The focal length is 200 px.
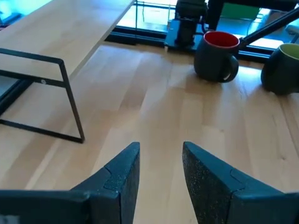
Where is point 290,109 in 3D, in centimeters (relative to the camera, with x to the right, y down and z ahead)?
(34.1, -0.5, 49.9)

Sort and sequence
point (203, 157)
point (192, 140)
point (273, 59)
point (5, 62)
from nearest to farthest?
point (203, 157)
point (5, 62)
point (192, 140)
point (273, 59)

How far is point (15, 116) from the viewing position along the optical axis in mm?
428

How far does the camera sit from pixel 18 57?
1.054 ft

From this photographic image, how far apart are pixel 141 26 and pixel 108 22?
0.31 metres

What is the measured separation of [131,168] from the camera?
0.07m

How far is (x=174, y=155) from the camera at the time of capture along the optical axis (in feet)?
1.27

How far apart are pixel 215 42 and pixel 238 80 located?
129 mm

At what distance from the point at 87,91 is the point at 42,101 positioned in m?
0.11

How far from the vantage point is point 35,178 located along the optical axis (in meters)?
0.34

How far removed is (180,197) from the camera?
333 mm

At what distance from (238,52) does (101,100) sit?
0.35 metres

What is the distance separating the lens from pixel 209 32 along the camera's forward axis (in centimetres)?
51.9

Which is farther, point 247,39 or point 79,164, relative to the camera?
point 247,39

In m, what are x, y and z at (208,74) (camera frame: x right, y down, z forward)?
(0.152, -0.096, 0.529)

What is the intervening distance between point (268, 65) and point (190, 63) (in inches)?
8.06

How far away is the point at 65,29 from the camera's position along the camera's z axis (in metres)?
0.40

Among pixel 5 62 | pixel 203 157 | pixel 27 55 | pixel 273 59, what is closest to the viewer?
pixel 203 157

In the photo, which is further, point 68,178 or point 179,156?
point 179,156

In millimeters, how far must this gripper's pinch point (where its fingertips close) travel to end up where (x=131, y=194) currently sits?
38

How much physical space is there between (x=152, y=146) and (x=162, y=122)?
68 mm

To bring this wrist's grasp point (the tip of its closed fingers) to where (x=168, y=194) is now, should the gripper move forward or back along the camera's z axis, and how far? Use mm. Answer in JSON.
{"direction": "forward", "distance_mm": 224}

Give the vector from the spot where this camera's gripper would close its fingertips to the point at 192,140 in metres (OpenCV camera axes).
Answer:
(0.081, 0.038, 0.306)

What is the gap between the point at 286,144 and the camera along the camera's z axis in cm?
42.5

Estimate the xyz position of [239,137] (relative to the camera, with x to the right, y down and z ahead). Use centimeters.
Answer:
(18.9, 5.3, 42.9)

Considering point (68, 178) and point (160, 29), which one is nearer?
point (68, 178)

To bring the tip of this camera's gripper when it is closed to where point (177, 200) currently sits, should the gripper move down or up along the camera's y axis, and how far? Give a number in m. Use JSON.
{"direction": "down", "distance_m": 0.124}
